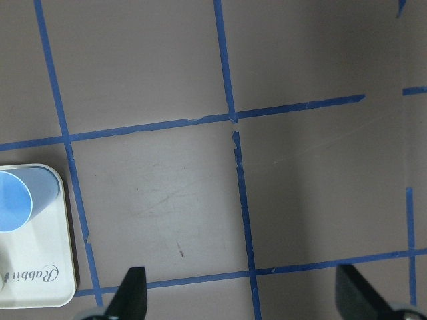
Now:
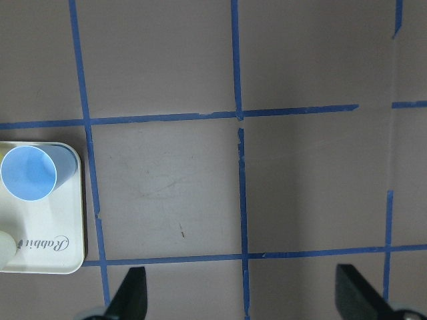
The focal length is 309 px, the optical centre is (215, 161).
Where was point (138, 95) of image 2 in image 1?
[119, 104]
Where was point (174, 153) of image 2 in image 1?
[164, 165]
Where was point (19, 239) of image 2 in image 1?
[4, 271]
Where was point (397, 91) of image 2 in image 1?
[407, 75]
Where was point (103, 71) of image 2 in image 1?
[79, 82]
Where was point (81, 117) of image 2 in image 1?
[60, 134]
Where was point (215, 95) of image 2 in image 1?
[204, 98]
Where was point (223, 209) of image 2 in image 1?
[223, 222]
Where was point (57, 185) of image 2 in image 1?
[36, 211]
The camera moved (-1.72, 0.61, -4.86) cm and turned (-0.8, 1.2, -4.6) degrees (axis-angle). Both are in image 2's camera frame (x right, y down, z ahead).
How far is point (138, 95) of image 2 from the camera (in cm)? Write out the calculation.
Same point in image 1: (119, 104)
Lens distortion: small
Corrected for the turn = (119, 104) rotated by (0.8, -1.2, 4.6) degrees = (117, 91)
Shift in x = 117 - 138 = -21 px
Pixels from centre = 117 - 215 = -98 px
Depth = (focal length * move right - pixels from centre * move ahead) / shift = (309 * (-1.72) - (-98) * (-4.86)) / (-21) = (-531.48 - 476.28) / (-21) = -1007.76 / (-21) = 48.0 cm
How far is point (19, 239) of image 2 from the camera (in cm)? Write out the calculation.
Same point in image 1: (4, 271)
Lens distortion: small
Corrected for the turn = (4, 271) rotated by (0.8, -1.2, 4.6) degrees = (-13, 250)
Shift in x = -13 - 19 = -32 px
Pixels from centre = -13 - 215 = -228 px
Depth = (focal length * move right - pixels from centre * move ahead) / shift = (309 * (-1.72) - (-228) * (-4.86)) / (-32) = (-531.48 - 1108.08) / (-32) = -1639.56 / (-32) = 51.2 cm
